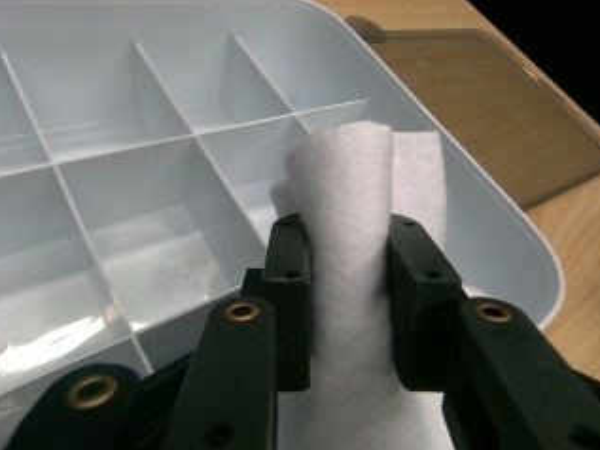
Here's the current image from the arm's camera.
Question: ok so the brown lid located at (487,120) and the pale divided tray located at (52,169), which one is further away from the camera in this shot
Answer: the brown lid

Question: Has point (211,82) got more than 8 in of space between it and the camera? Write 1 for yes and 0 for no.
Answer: 1

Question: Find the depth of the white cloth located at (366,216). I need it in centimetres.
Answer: 8.8 cm

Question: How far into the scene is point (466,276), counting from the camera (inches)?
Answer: 9.4 in

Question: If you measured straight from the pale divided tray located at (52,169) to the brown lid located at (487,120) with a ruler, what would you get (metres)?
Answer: 0.386 m

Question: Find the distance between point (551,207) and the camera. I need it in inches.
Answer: 14.2 in

